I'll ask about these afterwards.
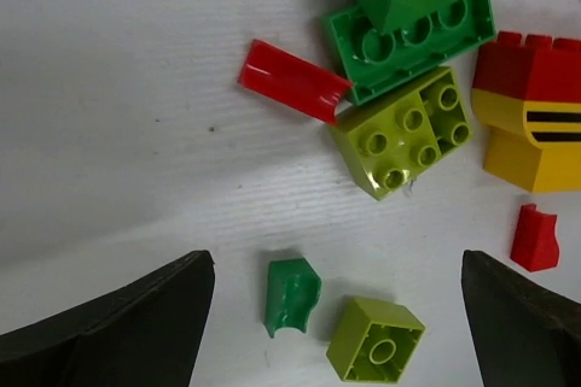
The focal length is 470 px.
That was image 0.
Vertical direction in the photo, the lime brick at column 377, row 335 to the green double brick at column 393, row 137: up.
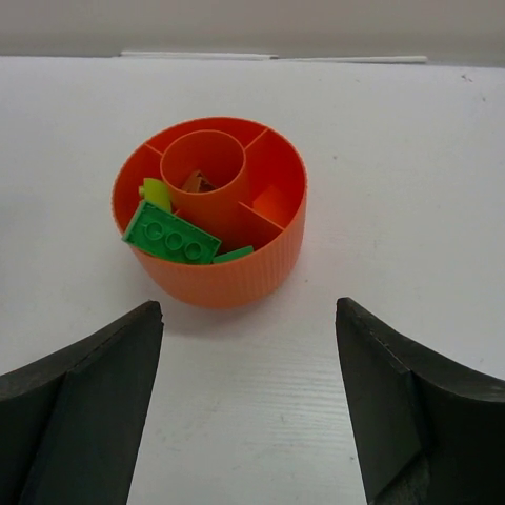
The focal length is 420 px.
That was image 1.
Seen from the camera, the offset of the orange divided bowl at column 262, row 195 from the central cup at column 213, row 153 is 4 cm right, 2 cm down and 7 cm forward.
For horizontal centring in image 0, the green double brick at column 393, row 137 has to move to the left.
